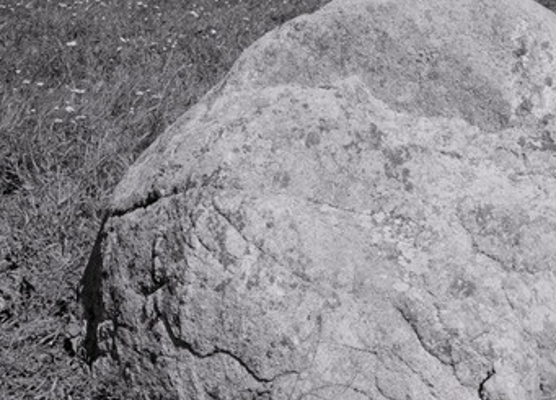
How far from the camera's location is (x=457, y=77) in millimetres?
3950

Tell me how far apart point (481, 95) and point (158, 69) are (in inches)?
171

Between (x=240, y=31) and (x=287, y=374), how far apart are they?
5.72 meters

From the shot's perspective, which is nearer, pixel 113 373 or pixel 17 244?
pixel 113 373

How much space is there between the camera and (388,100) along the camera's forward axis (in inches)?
157

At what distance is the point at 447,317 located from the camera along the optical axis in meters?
3.48

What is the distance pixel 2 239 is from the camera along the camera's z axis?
4940 millimetres

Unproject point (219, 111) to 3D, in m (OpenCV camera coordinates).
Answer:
(-0.23, -0.35, 4.08)

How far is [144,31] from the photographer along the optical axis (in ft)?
29.3

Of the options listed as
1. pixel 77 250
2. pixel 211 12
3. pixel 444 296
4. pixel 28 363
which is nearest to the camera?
pixel 444 296

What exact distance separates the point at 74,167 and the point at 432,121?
99.7 inches

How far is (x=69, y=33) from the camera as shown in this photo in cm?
883

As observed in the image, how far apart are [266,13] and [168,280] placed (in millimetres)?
6195

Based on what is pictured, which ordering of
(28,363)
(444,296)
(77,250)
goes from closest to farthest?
1. (444,296)
2. (28,363)
3. (77,250)

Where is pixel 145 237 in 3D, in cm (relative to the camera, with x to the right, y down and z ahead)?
(-48, 13, 380)

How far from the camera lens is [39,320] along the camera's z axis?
4.35m

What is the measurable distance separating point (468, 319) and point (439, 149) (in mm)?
667

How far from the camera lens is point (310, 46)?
415cm

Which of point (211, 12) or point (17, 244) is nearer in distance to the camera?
point (17, 244)

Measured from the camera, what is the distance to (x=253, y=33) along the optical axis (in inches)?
348

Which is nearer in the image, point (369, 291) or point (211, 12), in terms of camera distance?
point (369, 291)

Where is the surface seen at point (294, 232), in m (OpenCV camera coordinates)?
(0.06, 0.11, 3.58)

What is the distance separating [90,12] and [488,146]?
253 inches
